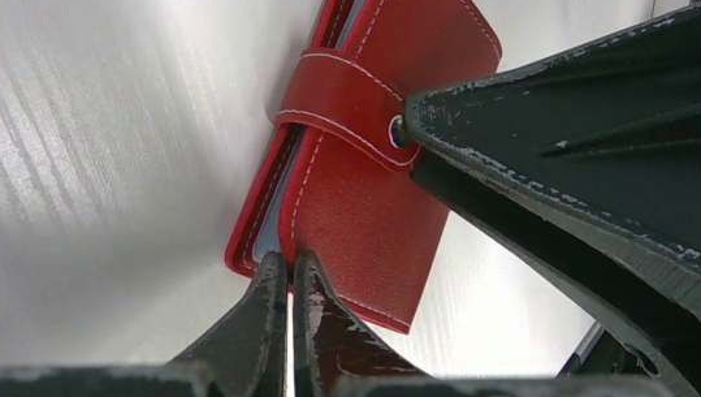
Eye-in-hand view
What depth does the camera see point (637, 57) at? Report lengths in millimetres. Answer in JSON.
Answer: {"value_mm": 135}
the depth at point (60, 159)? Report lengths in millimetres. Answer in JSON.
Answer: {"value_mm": 113}
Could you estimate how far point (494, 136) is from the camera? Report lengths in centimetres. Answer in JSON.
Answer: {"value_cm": 13.7}
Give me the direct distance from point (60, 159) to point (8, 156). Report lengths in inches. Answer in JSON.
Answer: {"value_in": 0.4}
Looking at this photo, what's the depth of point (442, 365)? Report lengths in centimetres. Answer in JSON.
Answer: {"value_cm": 23.8}
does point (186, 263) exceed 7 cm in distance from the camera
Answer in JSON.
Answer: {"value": true}
